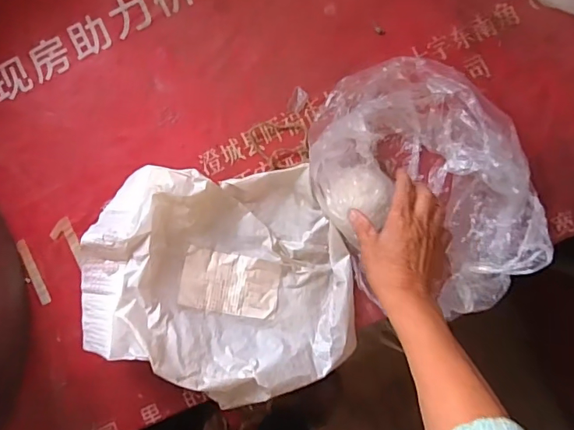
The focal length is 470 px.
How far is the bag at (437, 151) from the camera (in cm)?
55.1
